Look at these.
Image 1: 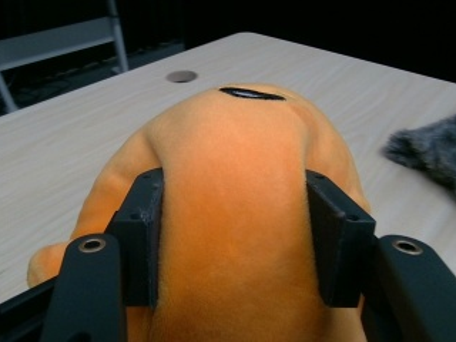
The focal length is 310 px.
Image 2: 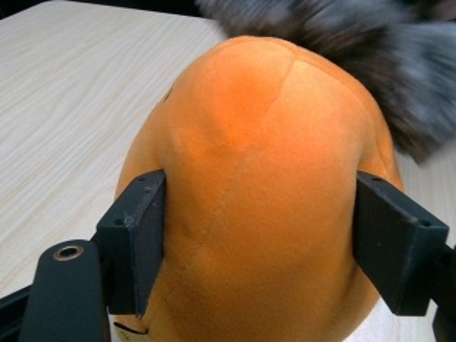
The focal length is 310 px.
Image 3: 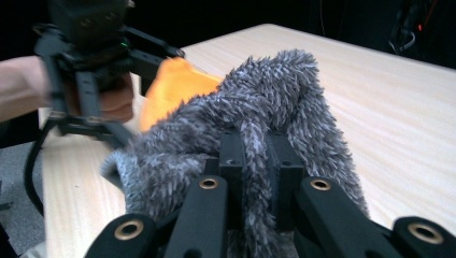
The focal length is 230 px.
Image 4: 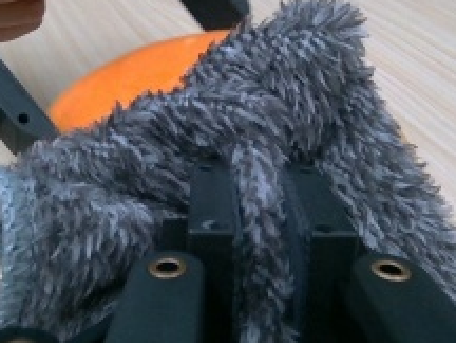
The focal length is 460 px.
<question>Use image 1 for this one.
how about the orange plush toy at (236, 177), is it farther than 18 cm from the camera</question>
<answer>no</answer>
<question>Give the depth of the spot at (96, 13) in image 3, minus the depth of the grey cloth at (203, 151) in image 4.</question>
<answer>7.5 cm</answer>
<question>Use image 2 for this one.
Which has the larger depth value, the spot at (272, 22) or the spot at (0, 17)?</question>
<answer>the spot at (0, 17)</answer>
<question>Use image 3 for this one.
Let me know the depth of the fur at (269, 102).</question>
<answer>approximately 9.6 cm</answer>
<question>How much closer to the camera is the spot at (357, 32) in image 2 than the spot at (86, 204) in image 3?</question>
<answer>12.7 cm</answer>
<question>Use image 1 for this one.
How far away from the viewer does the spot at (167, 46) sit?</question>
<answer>approximately 241.3 cm</answer>
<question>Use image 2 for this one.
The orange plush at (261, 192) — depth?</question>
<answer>approximately 7.5 cm</answer>
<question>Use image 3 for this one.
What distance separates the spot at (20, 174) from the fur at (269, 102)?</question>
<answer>approximately 164.2 cm</answer>
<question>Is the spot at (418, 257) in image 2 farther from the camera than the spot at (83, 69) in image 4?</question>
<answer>no</answer>
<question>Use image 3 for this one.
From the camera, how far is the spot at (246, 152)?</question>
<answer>approximately 8.3 cm</answer>
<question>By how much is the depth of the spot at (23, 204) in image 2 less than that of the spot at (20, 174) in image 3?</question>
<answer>104.4 cm</answer>
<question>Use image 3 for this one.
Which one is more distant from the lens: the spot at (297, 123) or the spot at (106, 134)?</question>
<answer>the spot at (106, 134)</answer>
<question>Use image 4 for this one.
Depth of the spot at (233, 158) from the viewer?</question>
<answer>approximately 9.0 cm</answer>
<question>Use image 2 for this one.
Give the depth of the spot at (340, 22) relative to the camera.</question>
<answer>approximately 11.2 cm</answer>
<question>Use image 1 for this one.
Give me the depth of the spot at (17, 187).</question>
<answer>approximately 28.5 cm</answer>
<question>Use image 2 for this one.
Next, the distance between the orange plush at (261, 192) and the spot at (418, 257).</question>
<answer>approximately 3.5 cm</answer>
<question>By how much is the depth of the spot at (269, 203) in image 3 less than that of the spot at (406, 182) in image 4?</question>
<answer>2.1 cm</answer>
